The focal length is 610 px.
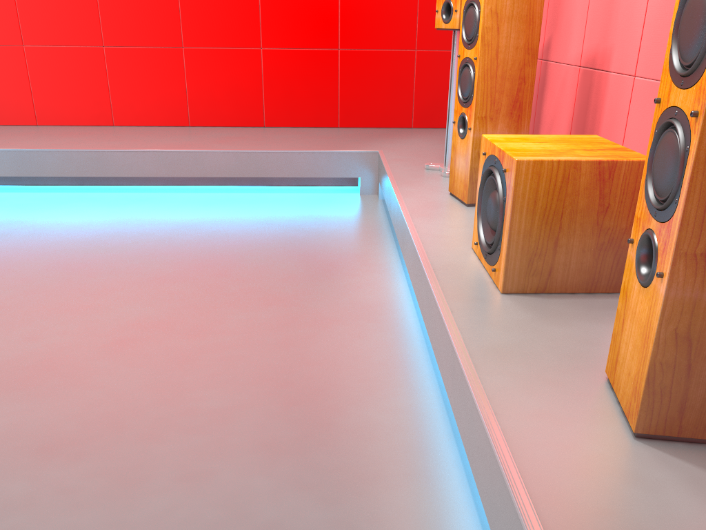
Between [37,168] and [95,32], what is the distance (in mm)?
1065

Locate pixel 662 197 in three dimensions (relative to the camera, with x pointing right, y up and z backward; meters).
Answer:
(0.50, 0.11, -0.99)

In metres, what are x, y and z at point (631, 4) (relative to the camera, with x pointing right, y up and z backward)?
(0.98, 0.92, -2.15)

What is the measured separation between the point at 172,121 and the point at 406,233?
8.17 feet

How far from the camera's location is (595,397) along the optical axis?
1178 mm

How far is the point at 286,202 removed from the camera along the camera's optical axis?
3.32 metres

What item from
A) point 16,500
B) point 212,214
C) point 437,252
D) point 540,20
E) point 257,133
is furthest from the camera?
point 257,133

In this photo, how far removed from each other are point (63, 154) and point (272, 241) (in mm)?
1451

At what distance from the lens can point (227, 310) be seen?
6.81 ft

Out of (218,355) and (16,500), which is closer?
(16,500)

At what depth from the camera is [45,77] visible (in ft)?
12.9

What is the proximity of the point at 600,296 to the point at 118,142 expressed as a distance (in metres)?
2.90

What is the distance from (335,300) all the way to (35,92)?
298cm

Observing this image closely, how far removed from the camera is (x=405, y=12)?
3.88 metres

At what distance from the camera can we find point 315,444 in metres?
1.42

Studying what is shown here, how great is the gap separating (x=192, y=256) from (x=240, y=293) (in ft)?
1.49

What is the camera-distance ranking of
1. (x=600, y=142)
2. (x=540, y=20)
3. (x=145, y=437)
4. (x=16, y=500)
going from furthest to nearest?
1. (x=540, y=20)
2. (x=600, y=142)
3. (x=145, y=437)
4. (x=16, y=500)

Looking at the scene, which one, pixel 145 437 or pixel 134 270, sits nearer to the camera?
pixel 145 437

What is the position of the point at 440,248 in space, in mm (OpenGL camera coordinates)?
(280, 54, -1948)

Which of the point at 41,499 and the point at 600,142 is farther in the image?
the point at 600,142

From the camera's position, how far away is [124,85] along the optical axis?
398 centimetres

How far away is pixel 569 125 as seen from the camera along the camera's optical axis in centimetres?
271

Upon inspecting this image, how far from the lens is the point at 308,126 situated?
4.13 meters
